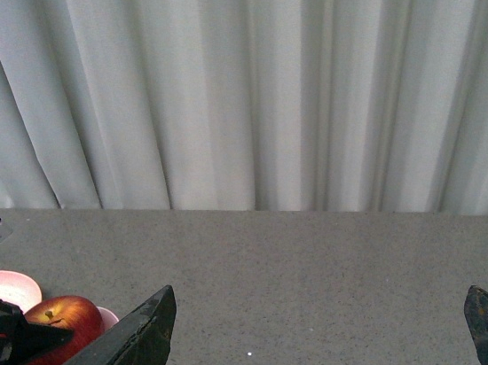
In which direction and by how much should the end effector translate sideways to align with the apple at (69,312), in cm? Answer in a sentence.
The TCP must translate sideways to align with the apple at (69,312), by 22.9 cm left.
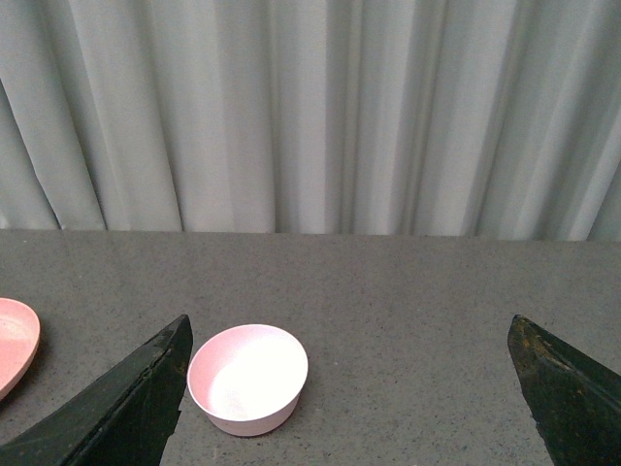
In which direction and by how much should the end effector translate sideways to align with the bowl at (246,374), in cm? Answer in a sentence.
The TCP must translate sideways to align with the bowl at (246,374), by 8.2 cm left.
